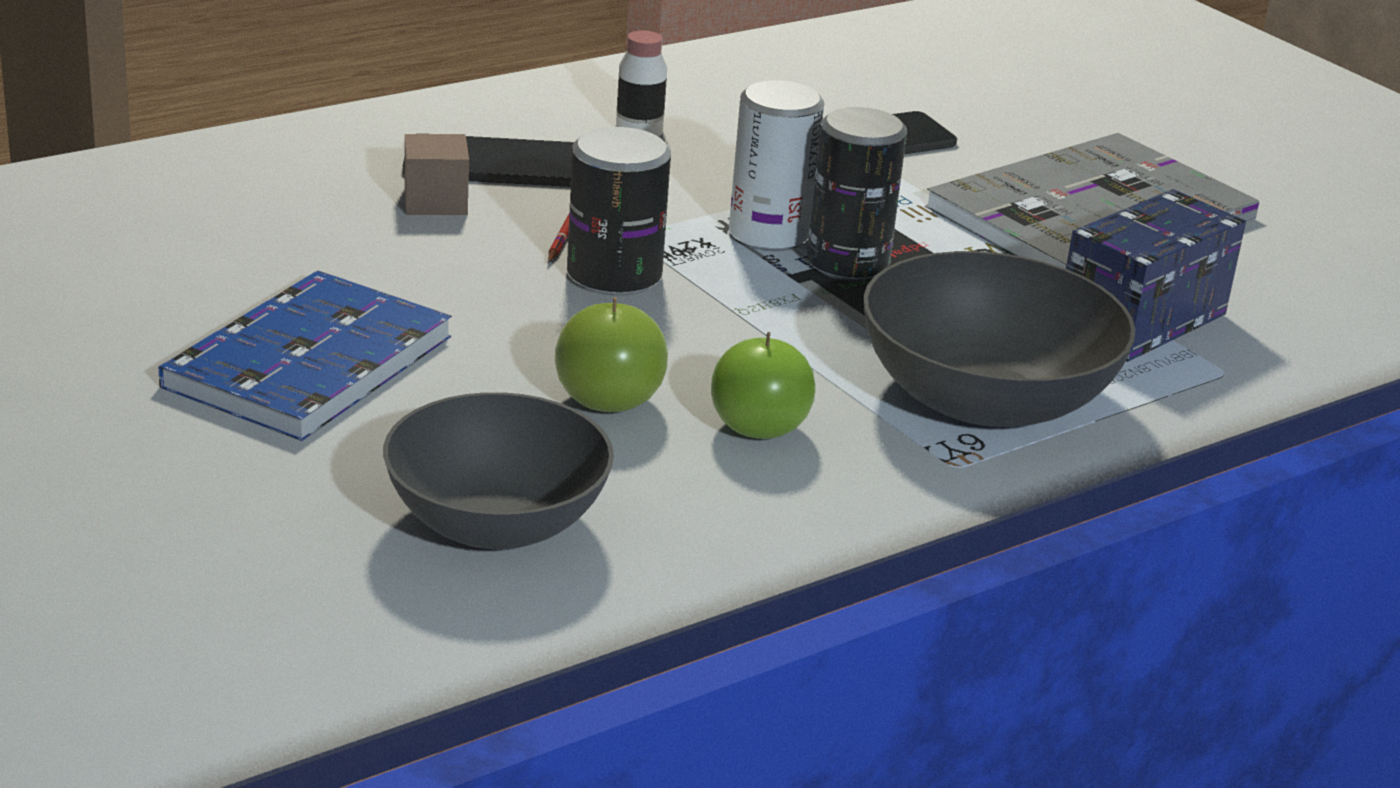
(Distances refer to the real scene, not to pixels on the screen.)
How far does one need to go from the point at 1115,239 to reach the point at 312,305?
590 millimetres

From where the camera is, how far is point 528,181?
182.1 centimetres

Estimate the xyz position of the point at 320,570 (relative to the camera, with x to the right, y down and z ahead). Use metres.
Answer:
(-0.230, 0.107, 1.330)

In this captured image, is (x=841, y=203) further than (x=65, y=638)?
Yes

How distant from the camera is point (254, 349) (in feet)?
4.986

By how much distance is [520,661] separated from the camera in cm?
126.7

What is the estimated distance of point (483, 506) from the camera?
1.396 m

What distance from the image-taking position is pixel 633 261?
1649mm

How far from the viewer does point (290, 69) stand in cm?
424.8

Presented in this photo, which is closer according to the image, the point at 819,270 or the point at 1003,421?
the point at 1003,421

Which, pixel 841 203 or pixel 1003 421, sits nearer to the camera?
pixel 1003 421

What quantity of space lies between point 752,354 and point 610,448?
0.144 meters

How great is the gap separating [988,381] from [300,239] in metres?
0.572

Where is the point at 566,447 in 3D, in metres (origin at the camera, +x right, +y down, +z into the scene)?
(-0.086, 0.035, 1.417)

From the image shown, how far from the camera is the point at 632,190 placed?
5.307ft

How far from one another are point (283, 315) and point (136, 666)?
1.276 feet

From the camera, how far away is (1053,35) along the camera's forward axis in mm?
2218
